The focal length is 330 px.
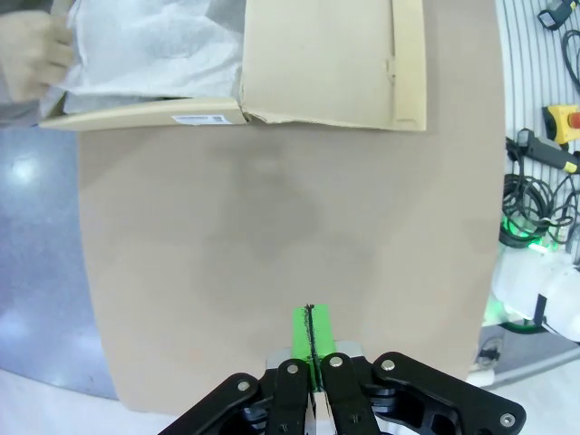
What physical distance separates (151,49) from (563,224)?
72.0 centimetres

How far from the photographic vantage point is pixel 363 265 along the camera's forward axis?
1.397 ft

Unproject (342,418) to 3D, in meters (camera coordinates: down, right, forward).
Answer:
(0.047, 0.011, 0.074)

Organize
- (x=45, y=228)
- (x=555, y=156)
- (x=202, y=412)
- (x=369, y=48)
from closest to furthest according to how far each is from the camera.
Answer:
(x=202, y=412), (x=369, y=48), (x=555, y=156), (x=45, y=228)

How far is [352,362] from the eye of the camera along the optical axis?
0.332 ft

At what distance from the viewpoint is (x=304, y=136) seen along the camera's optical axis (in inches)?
15.04

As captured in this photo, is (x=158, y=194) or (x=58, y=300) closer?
(x=158, y=194)

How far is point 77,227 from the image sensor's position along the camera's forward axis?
119.2cm

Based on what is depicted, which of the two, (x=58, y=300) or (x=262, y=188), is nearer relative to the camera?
(x=262, y=188)

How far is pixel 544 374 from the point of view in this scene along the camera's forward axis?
156.6 cm

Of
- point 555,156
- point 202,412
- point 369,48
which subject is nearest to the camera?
point 202,412

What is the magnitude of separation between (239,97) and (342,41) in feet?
0.492

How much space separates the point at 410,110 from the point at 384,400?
0.355 meters

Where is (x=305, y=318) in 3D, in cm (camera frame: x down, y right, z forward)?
(3.4, 0.4, 13.1)

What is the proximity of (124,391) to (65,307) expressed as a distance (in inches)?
45.83

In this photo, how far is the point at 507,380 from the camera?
1582mm

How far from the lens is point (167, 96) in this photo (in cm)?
28.8

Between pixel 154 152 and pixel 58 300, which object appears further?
pixel 58 300

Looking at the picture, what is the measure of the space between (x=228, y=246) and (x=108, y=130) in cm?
22.1

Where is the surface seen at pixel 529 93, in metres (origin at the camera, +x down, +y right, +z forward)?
(-0.289, 0.476, 0.508)

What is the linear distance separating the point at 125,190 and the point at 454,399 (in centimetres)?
41.4

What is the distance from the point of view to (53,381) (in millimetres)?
1365

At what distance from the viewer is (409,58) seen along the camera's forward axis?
34.7 cm
